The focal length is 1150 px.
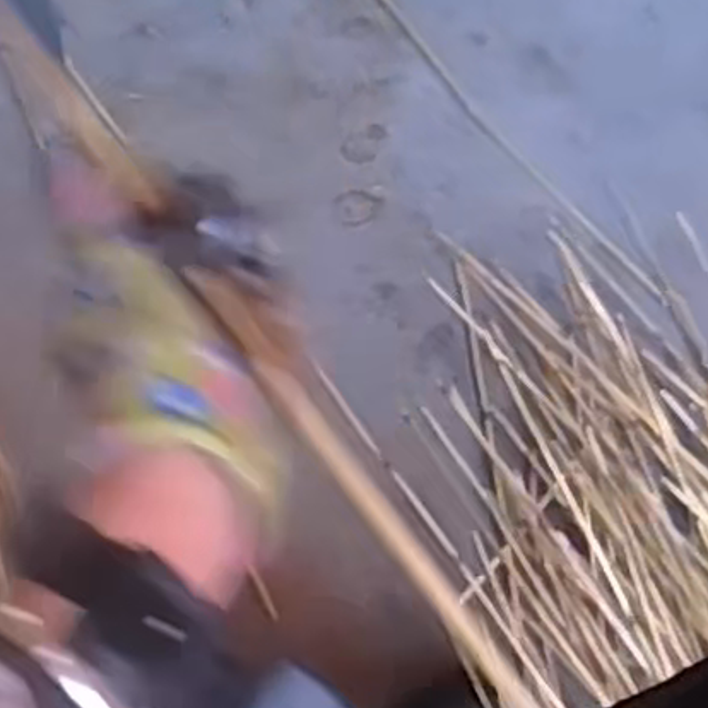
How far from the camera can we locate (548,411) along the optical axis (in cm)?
90.4

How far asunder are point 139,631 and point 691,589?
22.88 inches

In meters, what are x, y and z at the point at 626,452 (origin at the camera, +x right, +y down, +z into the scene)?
(0.194, 0.072, 0.865)

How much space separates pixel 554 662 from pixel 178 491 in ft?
1.719

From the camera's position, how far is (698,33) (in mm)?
1252

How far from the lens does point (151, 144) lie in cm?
115.5

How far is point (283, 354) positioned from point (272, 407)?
0.020 m

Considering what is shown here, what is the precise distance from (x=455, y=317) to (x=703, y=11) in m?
0.514

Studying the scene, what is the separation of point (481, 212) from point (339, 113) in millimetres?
176

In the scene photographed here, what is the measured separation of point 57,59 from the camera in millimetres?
1131

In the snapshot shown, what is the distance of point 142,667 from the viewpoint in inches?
12.02

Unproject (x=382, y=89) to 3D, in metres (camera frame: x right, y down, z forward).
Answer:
(0.025, -0.267, 1.183)

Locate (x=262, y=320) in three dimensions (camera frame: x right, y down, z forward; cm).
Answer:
(-3.0, -1.1, 37.0)

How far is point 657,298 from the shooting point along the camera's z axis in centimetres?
104.5

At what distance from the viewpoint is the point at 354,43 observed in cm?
120.7

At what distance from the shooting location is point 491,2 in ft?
4.108

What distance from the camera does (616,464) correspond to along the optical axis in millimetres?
862
